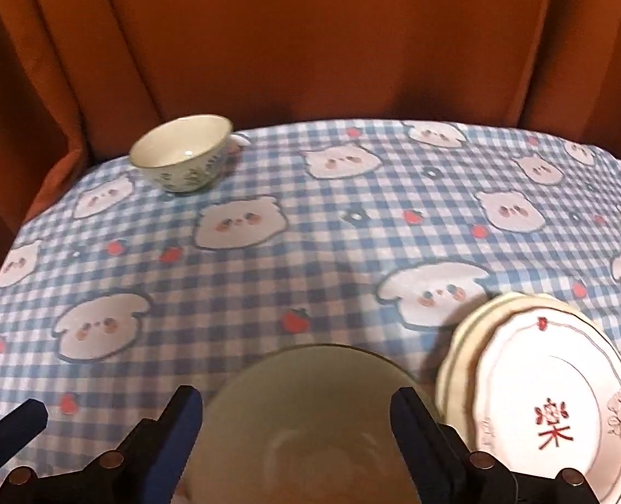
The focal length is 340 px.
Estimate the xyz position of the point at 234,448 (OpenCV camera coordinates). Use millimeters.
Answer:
(-38, 98, 145)

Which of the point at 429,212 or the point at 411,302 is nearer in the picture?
the point at 411,302

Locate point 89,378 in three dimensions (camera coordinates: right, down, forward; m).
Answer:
(-0.199, 0.106, 0.239)

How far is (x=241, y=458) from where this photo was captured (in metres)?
0.14

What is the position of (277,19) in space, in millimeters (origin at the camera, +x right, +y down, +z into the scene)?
(-38, -309, 366)

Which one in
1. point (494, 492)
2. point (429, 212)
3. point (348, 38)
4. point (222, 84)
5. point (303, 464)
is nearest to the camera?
point (494, 492)

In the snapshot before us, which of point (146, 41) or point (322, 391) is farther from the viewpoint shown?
point (146, 41)

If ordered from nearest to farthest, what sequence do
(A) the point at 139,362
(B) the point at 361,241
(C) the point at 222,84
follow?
(A) the point at 139,362
(B) the point at 361,241
(C) the point at 222,84

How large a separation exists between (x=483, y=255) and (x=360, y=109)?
30.4 cm

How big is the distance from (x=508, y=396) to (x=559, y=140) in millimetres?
565

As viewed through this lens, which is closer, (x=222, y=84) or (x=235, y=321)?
(x=235, y=321)

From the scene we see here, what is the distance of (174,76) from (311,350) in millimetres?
429

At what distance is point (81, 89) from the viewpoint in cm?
35.3

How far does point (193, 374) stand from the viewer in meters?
0.25

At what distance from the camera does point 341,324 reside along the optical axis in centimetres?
27.5

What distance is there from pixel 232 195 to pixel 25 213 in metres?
0.42

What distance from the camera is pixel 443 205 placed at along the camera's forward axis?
1.241ft

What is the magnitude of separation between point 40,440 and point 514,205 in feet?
1.95

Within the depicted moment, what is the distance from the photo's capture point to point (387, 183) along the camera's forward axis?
402 millimetres

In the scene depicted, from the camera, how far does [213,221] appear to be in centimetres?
36.2

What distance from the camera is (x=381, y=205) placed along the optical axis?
374mm

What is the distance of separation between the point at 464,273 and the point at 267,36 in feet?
1.24

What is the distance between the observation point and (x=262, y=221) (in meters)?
0.36
